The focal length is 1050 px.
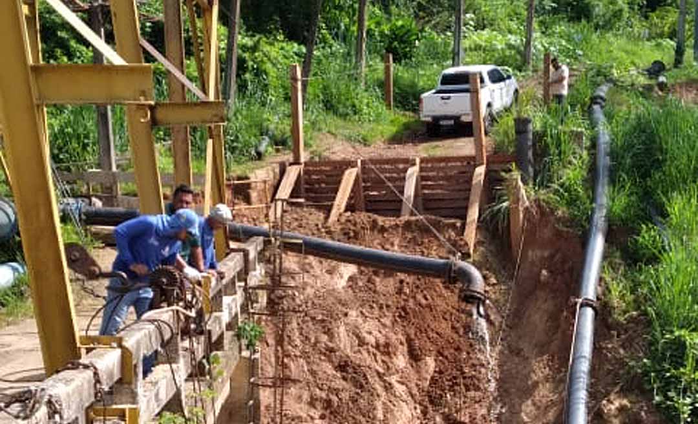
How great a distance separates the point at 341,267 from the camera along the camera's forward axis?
15914 millimetres

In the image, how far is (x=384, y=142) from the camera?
23.8m

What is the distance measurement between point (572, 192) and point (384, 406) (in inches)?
182

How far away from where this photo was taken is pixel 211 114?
10117 millimetres

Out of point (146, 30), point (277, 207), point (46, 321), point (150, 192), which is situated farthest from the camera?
point (146, 30)

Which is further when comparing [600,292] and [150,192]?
[600,292]

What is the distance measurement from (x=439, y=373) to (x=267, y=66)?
577 inches

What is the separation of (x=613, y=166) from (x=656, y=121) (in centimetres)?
117

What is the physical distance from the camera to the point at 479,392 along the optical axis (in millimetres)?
14094

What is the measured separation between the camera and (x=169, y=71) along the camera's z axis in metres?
10.3

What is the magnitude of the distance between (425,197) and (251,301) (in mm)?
5809

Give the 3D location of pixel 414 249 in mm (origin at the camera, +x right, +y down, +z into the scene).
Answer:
(986, 568, 15852)

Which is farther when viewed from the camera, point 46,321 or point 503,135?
point 503,135

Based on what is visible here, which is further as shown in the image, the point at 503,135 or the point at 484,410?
the point at 503,135

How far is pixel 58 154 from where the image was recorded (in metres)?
19.1

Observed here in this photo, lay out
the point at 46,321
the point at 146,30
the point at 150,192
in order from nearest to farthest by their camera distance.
the point at 46,321
the point at 150,192
the point at 146,30

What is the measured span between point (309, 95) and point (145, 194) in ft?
51.5

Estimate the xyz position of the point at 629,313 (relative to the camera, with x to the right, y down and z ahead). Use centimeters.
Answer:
(361, 131, 1357)

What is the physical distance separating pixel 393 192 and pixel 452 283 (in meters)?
3.57

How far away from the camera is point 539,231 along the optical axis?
1587 centimetres

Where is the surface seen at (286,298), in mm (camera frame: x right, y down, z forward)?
(-851, 1186, 14383)

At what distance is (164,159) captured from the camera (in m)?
20.0

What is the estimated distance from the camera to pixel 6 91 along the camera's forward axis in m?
7.44
